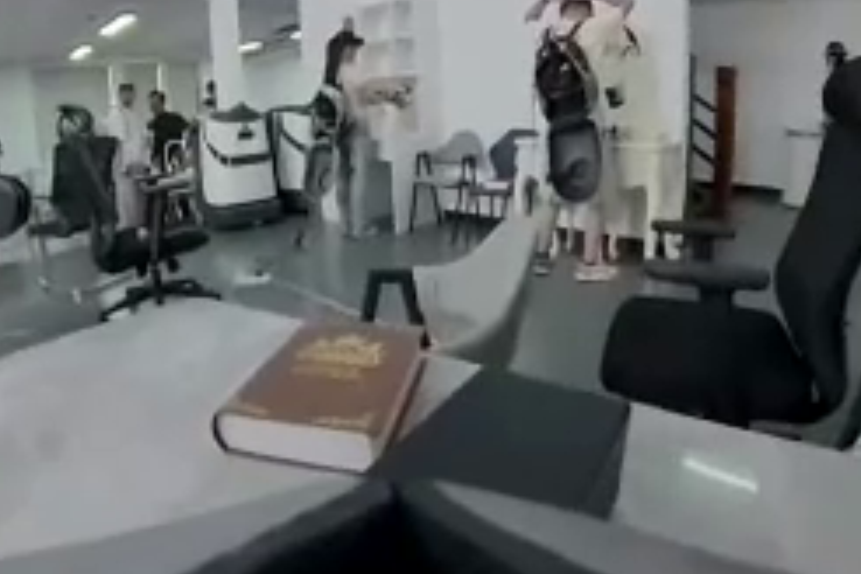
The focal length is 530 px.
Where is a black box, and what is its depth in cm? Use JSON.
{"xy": [519, 442], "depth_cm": 34.5}
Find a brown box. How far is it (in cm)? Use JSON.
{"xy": [323, 393], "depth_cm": 48.8}
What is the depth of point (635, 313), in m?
1.443
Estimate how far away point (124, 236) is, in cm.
254.1
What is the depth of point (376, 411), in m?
0.455
